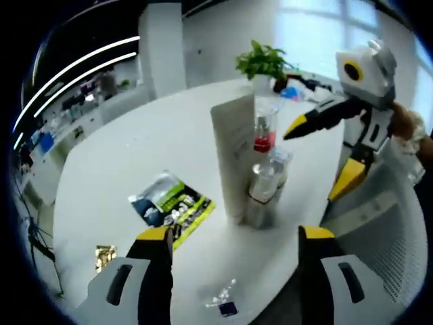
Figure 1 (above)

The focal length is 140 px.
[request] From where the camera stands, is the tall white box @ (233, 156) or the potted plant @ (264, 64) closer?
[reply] the tall white box
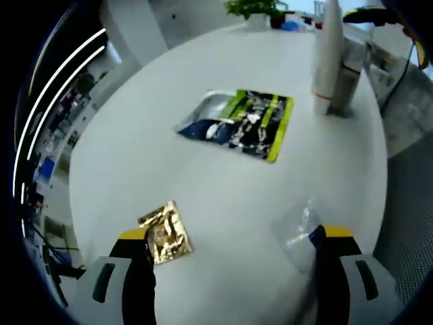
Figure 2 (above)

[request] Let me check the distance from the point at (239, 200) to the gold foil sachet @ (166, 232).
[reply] roughly 0.091m
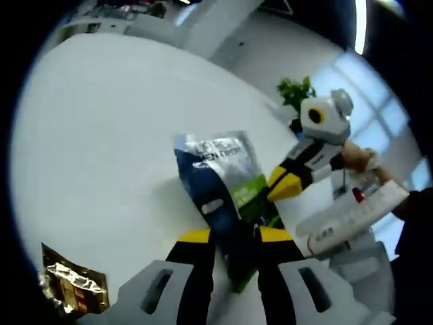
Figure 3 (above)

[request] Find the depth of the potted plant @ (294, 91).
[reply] roughly 0.788m
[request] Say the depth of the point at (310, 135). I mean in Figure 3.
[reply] roughly 0.204m
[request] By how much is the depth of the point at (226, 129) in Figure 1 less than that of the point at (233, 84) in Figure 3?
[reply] 0.547m
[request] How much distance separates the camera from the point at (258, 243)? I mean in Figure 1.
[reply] roughly 0.194m
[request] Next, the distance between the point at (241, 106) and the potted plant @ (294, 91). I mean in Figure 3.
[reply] roughly 0.584m
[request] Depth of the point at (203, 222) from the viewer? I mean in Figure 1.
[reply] roughly 0.223m
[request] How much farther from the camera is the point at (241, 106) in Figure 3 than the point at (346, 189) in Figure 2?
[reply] 0.345m
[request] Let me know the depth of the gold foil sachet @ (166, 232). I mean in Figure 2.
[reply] roughly 0.140m
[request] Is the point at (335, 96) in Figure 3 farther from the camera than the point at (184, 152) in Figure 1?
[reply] no
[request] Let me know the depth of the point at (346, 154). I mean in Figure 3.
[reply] roughly 0.169m
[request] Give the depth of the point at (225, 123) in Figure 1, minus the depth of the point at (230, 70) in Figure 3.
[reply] -2.352m
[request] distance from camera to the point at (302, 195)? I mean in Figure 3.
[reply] roughly 0.332m
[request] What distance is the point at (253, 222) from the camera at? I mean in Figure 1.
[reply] roughly 0.199m
